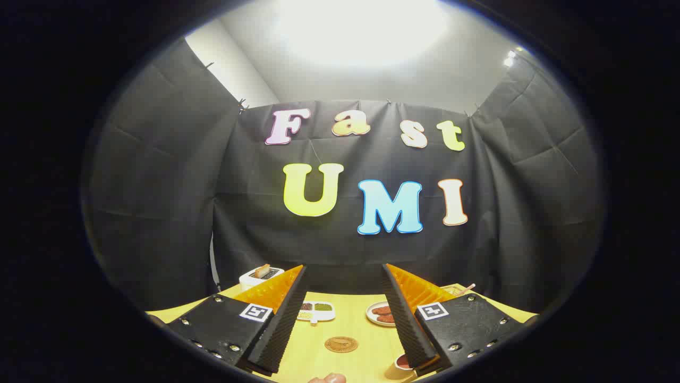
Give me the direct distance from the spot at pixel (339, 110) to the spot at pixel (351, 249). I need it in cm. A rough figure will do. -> 101
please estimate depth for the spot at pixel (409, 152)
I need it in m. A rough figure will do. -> 0.95
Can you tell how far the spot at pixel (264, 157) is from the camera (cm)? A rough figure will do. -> 92
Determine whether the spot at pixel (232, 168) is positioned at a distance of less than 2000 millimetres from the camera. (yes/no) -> yes
